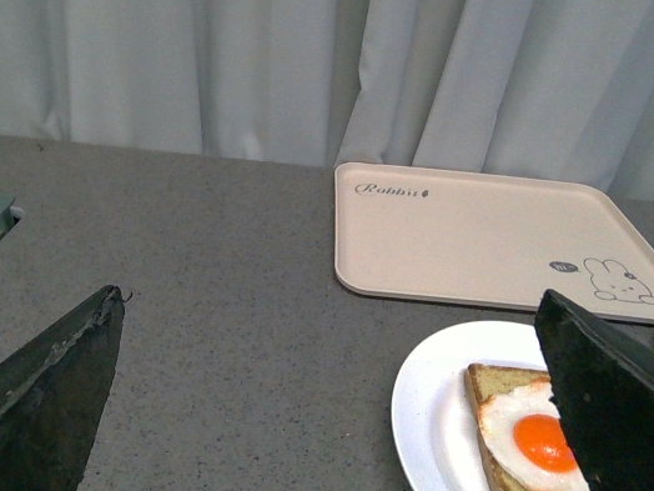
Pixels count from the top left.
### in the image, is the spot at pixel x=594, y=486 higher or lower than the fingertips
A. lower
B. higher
A.

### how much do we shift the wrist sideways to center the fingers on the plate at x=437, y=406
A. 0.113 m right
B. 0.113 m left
A.

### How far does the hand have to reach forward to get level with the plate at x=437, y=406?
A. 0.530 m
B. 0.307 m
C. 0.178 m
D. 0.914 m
C.

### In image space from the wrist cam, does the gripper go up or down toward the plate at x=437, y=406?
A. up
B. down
B.

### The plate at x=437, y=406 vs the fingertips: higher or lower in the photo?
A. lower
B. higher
A.

